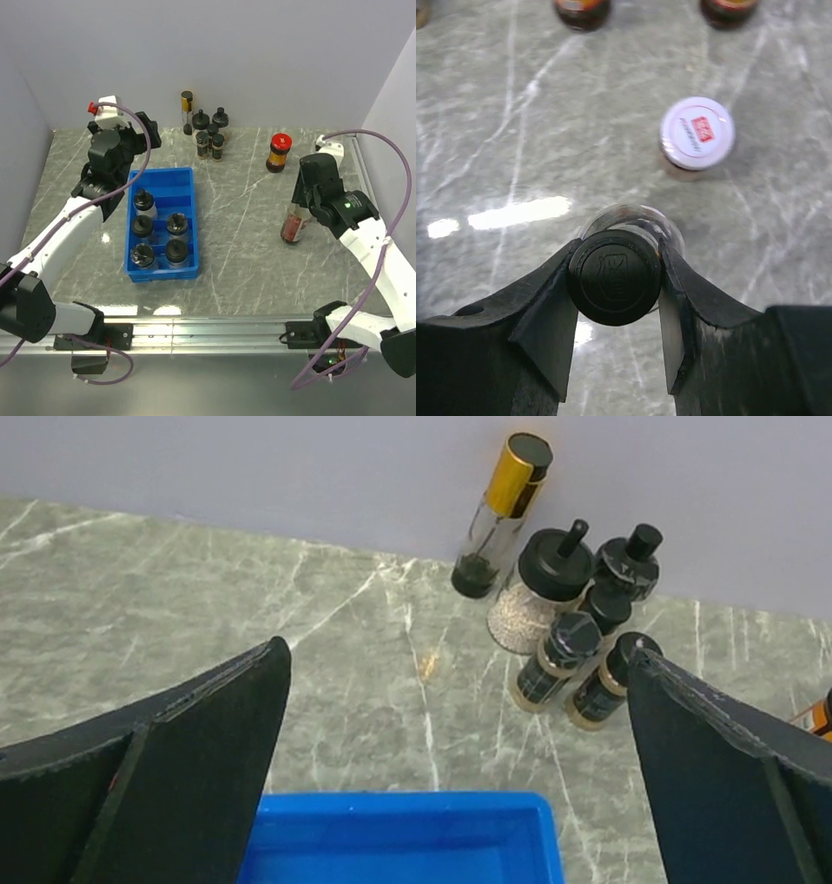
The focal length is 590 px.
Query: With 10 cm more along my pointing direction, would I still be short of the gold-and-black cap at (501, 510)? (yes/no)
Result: yes
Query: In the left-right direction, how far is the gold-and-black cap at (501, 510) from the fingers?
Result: 2.0 cm right
